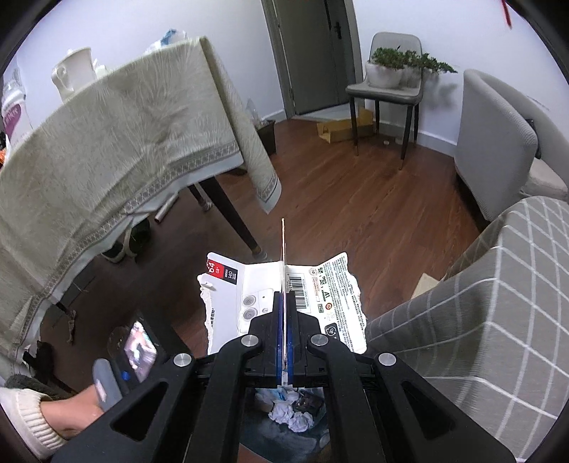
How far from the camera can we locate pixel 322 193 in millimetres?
1031

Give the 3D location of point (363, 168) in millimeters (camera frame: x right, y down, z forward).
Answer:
(444, -397, 1124)

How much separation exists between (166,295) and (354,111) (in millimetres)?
1347

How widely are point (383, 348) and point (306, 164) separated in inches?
45.36

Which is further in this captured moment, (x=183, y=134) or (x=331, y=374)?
(x=183, y=134)

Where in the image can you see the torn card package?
(285,296)

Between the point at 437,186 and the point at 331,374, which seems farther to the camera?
the point at 437,186

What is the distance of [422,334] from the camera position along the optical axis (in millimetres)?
175

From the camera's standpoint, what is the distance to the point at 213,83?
308mm

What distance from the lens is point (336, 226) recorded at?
0.864 metres

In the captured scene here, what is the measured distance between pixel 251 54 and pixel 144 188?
185.7cm

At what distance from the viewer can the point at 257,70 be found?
1523mm

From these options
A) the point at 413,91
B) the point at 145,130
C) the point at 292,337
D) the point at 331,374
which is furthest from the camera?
the point at 413,91

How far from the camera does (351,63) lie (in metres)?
1.862

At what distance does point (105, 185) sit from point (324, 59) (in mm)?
2473

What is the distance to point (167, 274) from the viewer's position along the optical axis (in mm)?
852

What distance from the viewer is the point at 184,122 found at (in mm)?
322

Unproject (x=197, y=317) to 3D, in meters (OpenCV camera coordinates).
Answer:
(-0.302, 0.270, 0.691)
